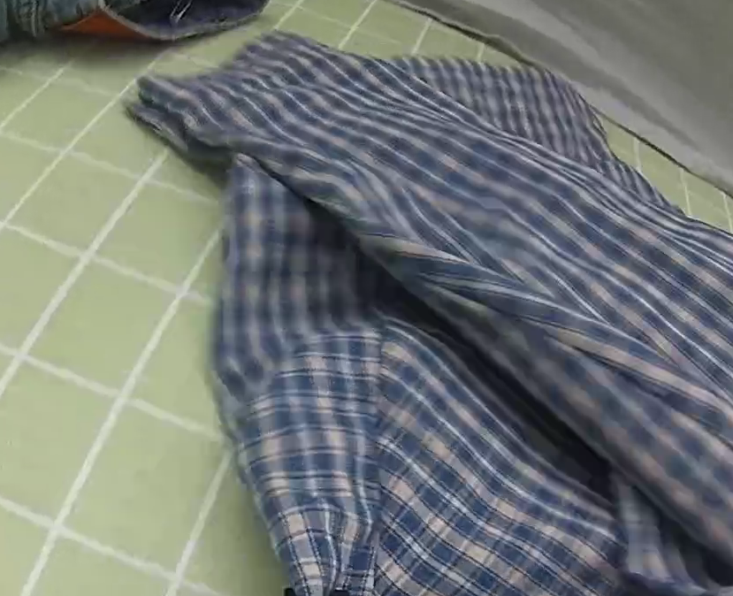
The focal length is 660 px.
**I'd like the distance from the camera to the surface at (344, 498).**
0.160 m

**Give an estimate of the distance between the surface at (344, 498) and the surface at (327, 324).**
0.068 m

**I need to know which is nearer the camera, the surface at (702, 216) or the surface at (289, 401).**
the surface at (289, 401)

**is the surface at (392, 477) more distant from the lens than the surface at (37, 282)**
no

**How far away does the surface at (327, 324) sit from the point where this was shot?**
0.214 m

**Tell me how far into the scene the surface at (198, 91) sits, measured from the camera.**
0.278 m

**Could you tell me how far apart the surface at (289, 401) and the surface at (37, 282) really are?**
0.105 m

